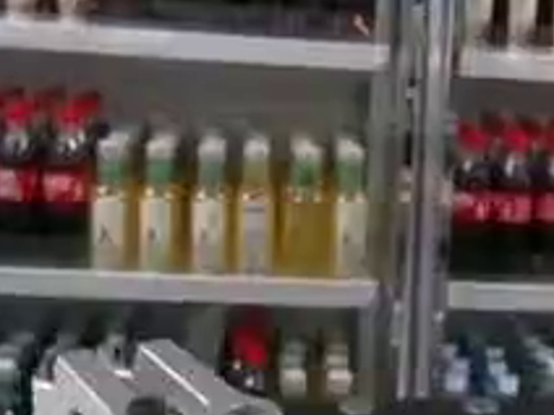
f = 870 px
the surface at <58, 121> depth from viewpoint ... 1.3 meters
camera range to the surface at <262, 212> ... 1.3 meters
the surface at <537, 84> z-depth ... 1.6 meters
